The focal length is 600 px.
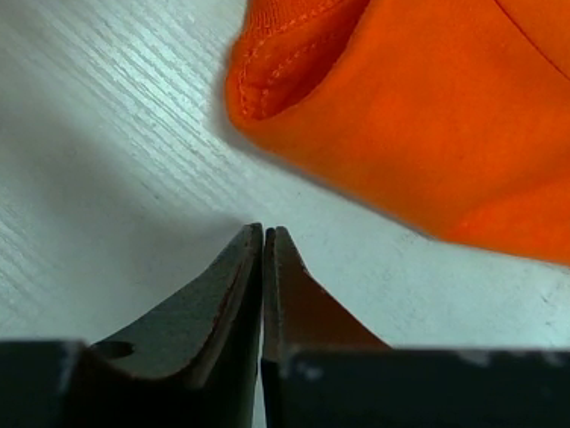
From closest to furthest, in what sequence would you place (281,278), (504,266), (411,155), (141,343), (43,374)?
(43,374) < (141,343) < (281,278) < (411,155) < (504,266)

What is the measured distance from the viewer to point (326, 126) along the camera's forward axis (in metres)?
0.154

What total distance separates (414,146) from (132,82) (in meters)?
0.078

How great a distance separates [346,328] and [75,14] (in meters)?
0.104

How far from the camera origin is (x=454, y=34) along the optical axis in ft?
0.542

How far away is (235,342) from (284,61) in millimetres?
94

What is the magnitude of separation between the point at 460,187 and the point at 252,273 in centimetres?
8.5

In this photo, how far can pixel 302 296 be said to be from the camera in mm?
97

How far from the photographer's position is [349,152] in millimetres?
160

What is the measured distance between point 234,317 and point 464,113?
110mm

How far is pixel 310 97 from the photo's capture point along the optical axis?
5.94 inches

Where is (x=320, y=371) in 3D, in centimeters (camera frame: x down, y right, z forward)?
(0.8, 0.2, 3.3)

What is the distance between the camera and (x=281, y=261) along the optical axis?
0.115m

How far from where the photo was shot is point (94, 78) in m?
0.144

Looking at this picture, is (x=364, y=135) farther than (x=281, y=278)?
Yes

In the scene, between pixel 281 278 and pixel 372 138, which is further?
pixel 372 138

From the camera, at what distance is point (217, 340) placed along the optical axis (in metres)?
0.080

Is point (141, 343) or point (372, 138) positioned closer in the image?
point (141, 343)

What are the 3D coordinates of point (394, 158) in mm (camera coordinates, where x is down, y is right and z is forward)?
(-15, 30, 164)

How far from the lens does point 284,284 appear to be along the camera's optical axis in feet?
0.336

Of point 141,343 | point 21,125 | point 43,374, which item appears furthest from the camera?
point 21,125

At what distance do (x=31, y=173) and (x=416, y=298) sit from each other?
0.115m

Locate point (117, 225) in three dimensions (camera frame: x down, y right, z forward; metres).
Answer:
(0.003, -0.042, 0.151)
